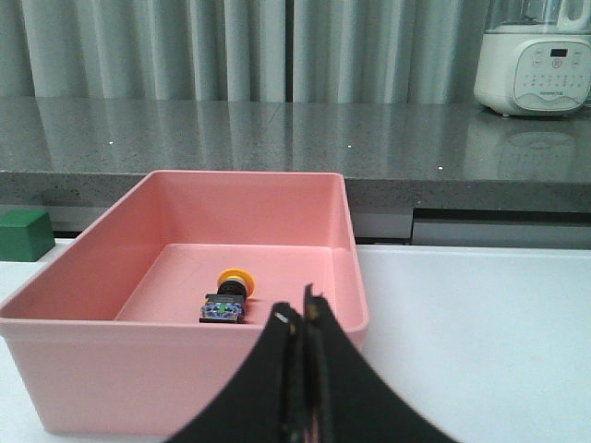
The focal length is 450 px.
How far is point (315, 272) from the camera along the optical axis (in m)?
0.536

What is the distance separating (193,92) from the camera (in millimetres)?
1205

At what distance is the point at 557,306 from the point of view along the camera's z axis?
47.8 centimetres

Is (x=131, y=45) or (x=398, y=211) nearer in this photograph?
(x=398, y=211)

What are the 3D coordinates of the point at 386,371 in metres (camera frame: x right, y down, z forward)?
(0.079, 0.136, 0.388)

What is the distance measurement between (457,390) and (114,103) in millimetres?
974

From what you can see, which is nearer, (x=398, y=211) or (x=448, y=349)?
(x=448, y=349)

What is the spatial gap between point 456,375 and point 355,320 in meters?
0.128

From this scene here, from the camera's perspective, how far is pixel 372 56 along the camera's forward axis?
44.77 inches

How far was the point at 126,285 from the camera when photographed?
1.547 ft

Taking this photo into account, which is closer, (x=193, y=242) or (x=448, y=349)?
(x=448, y=349)

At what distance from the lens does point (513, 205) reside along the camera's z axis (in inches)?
22.45

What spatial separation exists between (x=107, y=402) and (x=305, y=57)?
96.9 centimetres

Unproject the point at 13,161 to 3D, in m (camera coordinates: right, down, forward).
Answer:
(-0.380, -0.068, 0.625)

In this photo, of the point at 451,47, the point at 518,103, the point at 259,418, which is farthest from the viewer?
the point at 451,47

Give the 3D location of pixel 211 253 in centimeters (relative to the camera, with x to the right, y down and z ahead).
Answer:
(-10.2, 5.4, 57.5)

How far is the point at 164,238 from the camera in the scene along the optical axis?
0.583m

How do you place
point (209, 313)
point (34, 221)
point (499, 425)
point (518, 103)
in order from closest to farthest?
point (499, 425) < point (209, 313) < point (34, 221) < point (518, 103)

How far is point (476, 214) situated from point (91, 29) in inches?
40.40

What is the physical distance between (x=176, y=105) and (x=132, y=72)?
0.221 meters

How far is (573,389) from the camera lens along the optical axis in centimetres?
37.0

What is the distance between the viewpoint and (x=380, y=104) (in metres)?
1.110

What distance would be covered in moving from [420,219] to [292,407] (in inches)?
21.24
